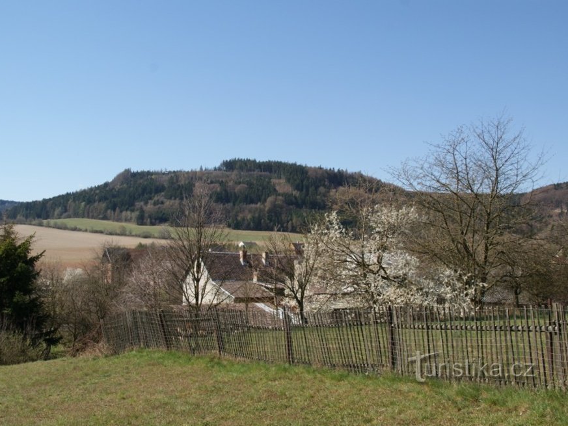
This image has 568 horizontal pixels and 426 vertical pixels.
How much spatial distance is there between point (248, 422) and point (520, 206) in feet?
60.2

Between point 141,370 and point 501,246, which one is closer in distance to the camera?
point 141,370

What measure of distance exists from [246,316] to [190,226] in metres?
12.8

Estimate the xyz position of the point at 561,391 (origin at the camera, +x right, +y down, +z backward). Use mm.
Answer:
(3867, 2483, -7809)

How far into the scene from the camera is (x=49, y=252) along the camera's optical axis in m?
75.4

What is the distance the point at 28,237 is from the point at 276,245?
14993 mm

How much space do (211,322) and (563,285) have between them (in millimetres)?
22436

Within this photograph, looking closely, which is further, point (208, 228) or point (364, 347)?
point (208, 228)

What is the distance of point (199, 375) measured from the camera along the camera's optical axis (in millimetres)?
13302

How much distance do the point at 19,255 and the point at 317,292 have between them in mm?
16618

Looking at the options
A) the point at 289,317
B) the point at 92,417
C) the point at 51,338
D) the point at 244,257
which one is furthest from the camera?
the point at 244,257

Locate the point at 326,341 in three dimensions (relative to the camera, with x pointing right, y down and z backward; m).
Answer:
(0.90, 2.73, -11.84)

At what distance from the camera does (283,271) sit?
3207 cm

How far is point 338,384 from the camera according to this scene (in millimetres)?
10391

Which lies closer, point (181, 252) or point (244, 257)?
point (181, 252)

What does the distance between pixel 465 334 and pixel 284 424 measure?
3.32 metres

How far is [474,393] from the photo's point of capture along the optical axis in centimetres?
839

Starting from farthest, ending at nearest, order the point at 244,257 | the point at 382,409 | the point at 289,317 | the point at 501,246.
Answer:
1. the point at 244,257
2. the point at 501,246
3. the point at 289,317
4. the point at 382,409

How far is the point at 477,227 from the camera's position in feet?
78.9

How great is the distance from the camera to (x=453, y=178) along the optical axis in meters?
23.8

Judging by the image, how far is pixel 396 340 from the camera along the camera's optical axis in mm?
10447

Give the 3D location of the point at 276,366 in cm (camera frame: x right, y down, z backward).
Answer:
(-18, 350, -1264)

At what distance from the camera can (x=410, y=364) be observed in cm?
1014
